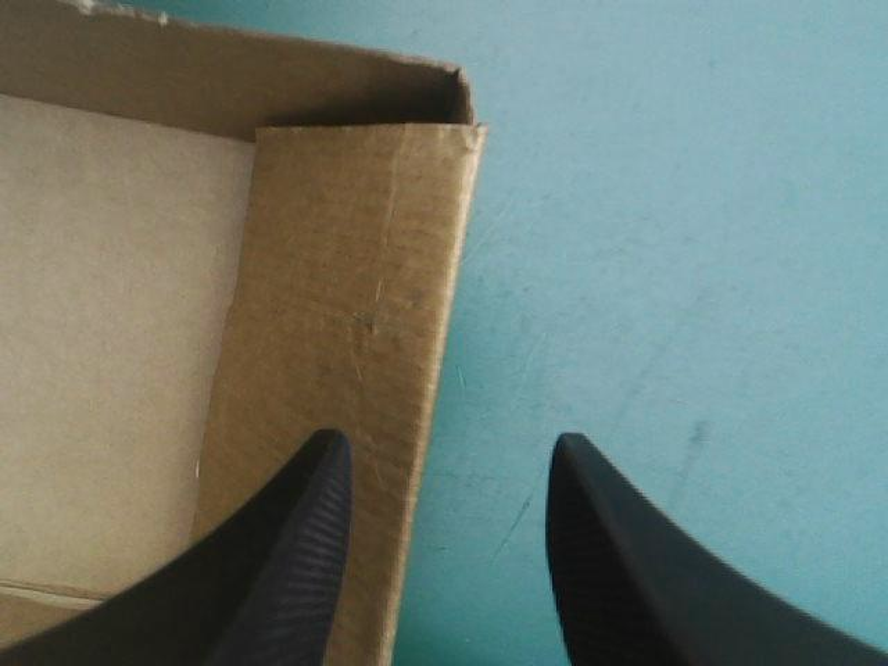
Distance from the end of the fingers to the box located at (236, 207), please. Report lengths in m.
0.162
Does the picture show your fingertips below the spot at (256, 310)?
yes
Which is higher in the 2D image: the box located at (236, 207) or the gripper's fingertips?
the box located at (236, 207)
